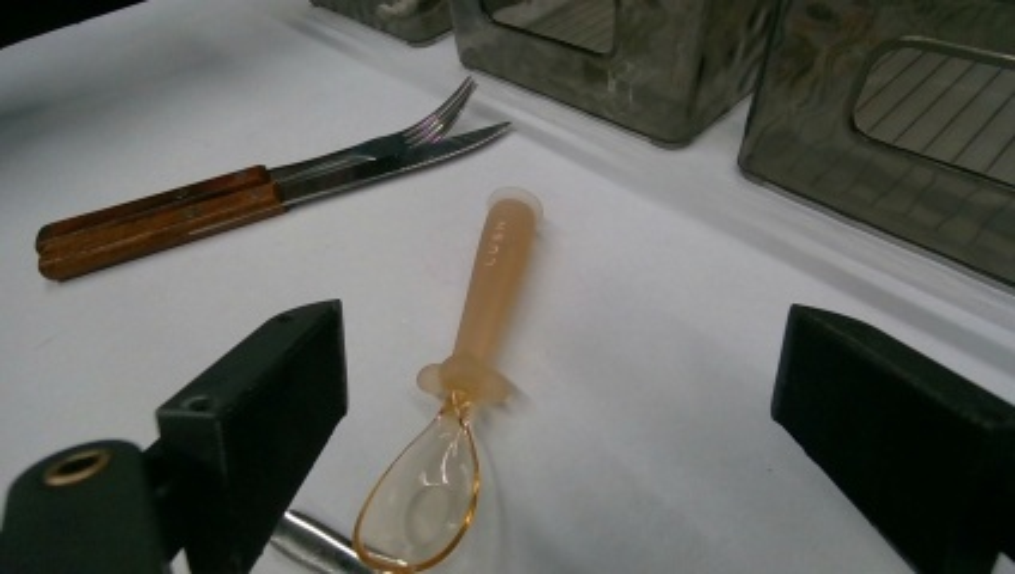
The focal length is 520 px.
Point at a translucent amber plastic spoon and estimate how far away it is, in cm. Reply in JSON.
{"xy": [417, 513], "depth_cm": 13.2}
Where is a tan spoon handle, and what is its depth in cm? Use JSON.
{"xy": [515, 211], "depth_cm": 18.4}
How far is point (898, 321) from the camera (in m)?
0.154
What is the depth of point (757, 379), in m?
0.147
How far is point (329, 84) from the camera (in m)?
0.304
